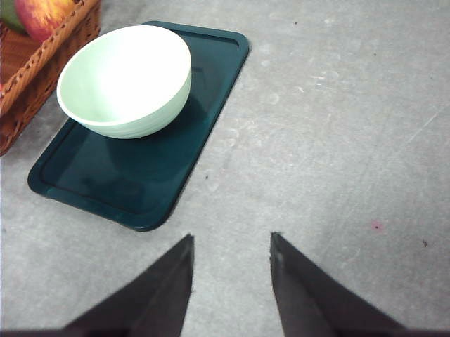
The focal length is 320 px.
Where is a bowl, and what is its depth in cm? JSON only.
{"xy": [124, 87], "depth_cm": 36.0}
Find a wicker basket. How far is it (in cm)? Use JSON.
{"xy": [33, 64], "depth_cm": 33.3}
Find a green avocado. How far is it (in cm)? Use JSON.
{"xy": [8, 14], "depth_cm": 40.6}
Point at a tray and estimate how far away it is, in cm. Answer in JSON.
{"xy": [129, 182], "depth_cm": 31.8}
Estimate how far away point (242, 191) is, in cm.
30.2
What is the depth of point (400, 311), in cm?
23.7
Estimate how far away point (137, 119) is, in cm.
27.8
